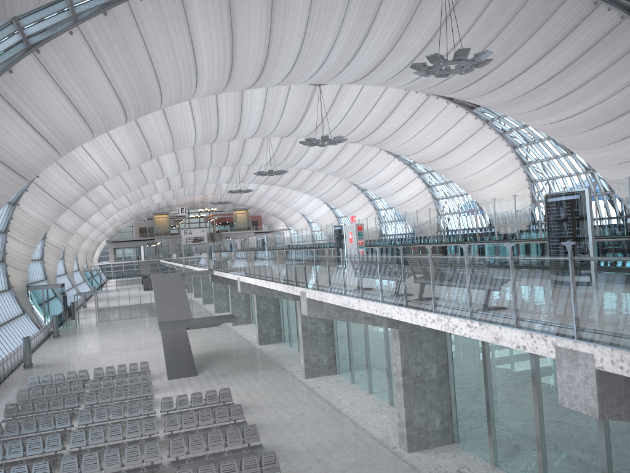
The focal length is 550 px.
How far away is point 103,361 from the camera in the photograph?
32.6m

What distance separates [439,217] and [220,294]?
3739 centimetres

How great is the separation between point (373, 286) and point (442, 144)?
46155mm

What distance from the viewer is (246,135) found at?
51697 millimetres

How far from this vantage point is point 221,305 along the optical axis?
54040mm

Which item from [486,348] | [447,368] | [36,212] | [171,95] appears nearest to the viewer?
[486,348]

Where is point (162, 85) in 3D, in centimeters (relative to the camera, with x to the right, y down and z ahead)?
(-812, -802, 2897)

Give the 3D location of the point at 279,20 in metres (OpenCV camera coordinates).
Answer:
(-1.83, -10.98, 27.79)

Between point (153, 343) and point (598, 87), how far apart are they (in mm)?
34678

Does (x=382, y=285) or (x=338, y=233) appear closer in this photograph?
(x=382, y=285)

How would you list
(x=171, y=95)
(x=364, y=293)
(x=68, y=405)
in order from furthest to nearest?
(x=171, y=95) → (x=68, y=405) → (x=364, y=293)

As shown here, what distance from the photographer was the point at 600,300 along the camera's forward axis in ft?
18.0

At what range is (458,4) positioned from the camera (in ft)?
97.9

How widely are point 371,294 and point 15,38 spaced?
62.5 feet

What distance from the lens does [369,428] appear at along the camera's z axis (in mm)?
18149

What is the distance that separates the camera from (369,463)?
49.7ft

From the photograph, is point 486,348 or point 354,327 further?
point 354,327

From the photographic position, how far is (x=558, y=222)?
34.7 feet

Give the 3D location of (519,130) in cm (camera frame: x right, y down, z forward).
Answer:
(1892, -976, 5047)

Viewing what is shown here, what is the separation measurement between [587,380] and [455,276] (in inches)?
99.4

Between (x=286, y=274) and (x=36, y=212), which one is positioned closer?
(x=286, y=274)

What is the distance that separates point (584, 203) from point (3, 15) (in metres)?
14.8

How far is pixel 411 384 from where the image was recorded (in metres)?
16.0
